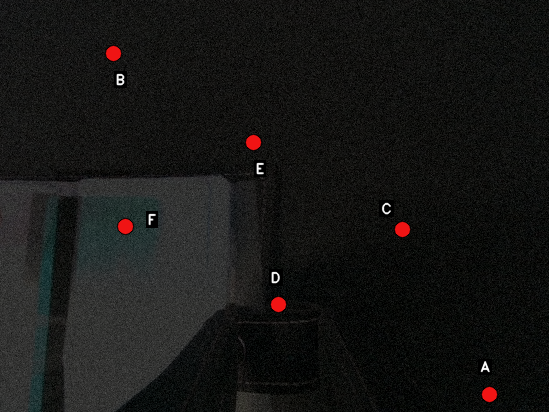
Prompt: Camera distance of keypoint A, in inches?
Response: Judging by eye, keypoint A is 3.3 inches from the camera.

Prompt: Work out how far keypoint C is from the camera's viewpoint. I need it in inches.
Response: Keypoint C is at a depth of 3.8 inches.

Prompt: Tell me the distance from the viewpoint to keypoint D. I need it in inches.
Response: The estimated depth of keypoint D from the camera is 4.1 inches.

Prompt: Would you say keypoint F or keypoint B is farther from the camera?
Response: Of keypoint F and keypoint B, the one farther from the camera is keypoint B.

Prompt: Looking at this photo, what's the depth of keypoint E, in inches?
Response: Relative to the camera, keypoint E sits at a depth of 4.5 inches.

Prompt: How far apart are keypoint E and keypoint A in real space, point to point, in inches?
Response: In the real scene, keypoint E and keypoint A are separated by 3.8 inches, point to point.

